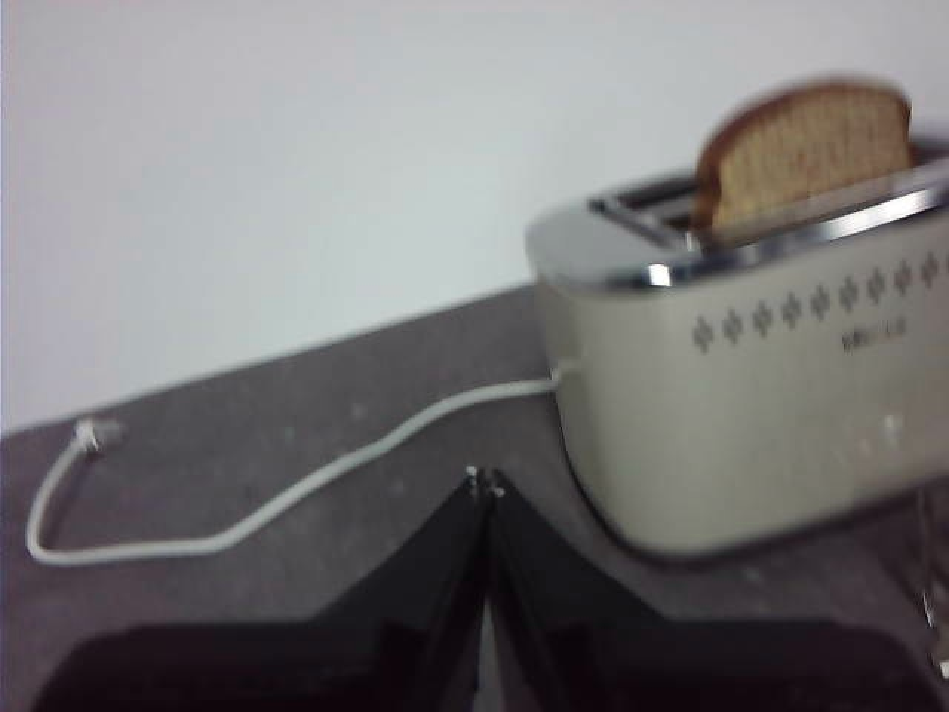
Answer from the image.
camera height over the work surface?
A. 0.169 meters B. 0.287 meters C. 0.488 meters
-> B.
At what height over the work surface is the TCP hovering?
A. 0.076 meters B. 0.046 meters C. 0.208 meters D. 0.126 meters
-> C.
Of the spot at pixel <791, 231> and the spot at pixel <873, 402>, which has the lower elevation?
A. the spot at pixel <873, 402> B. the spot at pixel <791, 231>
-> A.
